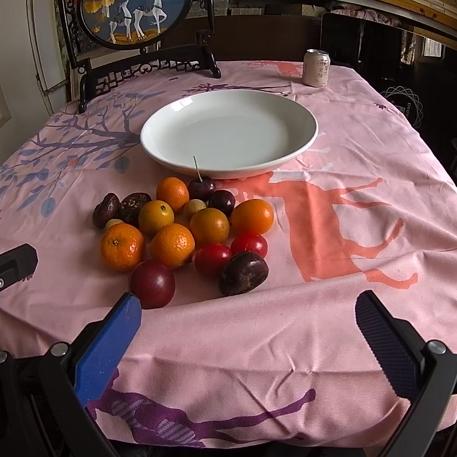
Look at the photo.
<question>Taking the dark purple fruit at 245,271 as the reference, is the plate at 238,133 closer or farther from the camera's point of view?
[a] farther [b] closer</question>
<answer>[a]</answer>
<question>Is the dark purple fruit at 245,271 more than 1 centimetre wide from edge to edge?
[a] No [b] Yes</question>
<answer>[b]</answer>
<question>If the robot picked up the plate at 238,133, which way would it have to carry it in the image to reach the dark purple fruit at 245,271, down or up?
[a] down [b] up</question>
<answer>[a]</answer>
